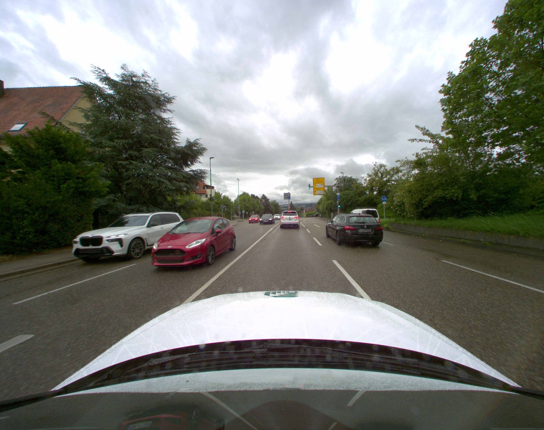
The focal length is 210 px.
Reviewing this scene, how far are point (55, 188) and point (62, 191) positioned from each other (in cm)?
45

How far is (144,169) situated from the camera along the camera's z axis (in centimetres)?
1671

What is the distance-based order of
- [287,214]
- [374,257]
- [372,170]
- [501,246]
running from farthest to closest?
[372,170]
[287,214]
[501,246]
[374,257]

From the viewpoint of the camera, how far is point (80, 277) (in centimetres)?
589

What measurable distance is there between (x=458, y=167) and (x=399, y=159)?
334 centimetres

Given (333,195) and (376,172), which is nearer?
(376,172)

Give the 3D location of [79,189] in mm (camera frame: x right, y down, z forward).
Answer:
(-9631, -1288, 10780)

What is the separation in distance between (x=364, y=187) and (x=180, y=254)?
32.5m

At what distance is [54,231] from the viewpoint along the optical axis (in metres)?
9.55

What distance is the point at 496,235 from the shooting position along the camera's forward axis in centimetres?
850

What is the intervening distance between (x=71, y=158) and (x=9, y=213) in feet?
11.5

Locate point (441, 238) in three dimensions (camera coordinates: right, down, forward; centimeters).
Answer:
(923, 128, 1109)

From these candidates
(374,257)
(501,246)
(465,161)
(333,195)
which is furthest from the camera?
(333,195)

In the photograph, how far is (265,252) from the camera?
318 inches

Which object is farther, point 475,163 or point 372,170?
point 372,170

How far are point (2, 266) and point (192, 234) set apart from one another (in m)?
7.09

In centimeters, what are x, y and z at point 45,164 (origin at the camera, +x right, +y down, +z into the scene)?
(-1039, -227, 989)

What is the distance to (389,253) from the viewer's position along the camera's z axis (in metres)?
7.49

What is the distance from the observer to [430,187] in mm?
11631

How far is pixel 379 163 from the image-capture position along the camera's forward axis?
31799 mm

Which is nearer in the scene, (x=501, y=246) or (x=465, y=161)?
(x=501, y=246)

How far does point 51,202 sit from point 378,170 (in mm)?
36835

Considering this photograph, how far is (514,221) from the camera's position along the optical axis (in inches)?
313
